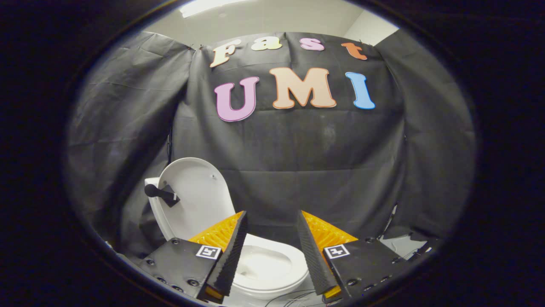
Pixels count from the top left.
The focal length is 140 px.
Checking: how far is the point at (384, 221) from the point at (357, 98)? Report lengths in centimeters. approx. 89.7 cm
Tell me by how much the point at (360, 177) is farther from the camera than the point at (188, 227). Report lengths in centimeters. approx. 26.9 cm
is the camera less than 40 cm away from the point at (172, 106)
True or false? false
